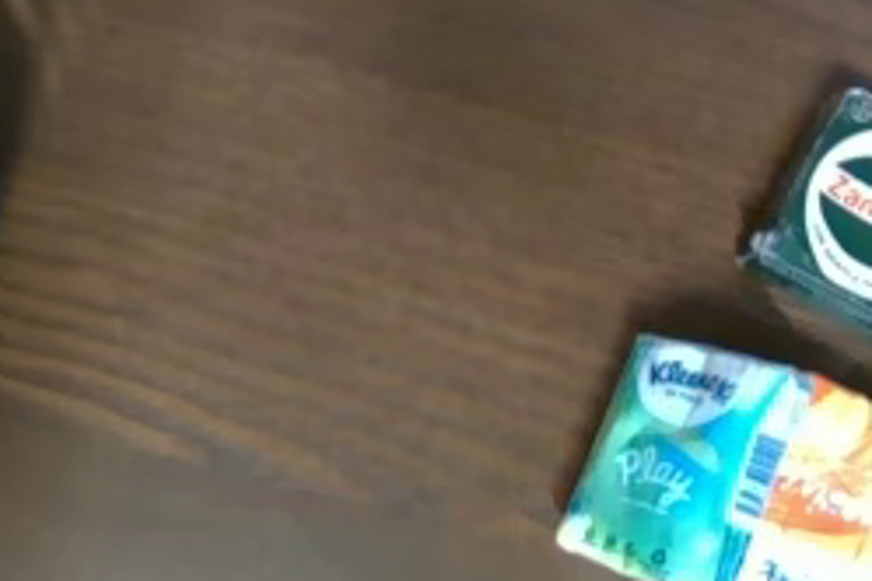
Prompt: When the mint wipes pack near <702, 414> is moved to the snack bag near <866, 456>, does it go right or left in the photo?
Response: right

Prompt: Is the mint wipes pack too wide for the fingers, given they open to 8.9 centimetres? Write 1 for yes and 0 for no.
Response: 0

